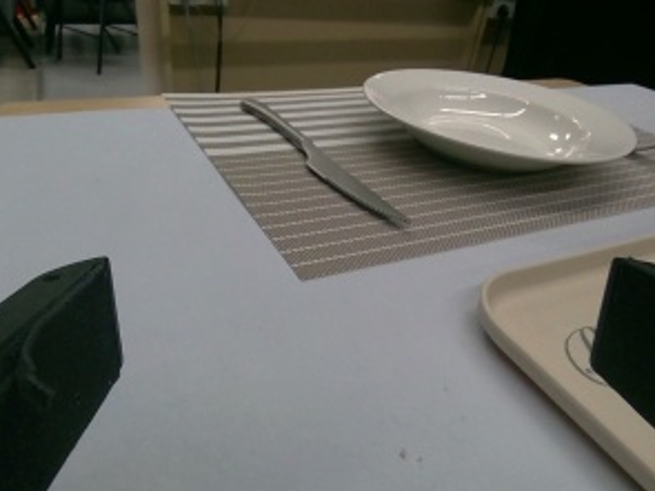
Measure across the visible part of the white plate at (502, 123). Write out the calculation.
True size ≈ 19.5 cm
Edge pixels: (367, 97), (632, 150)
Size in the image = √((632 − 367)² + (150 − 97)²) = 270 px
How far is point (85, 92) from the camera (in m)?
2.528
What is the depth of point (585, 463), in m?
0.167
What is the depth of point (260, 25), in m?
1.513
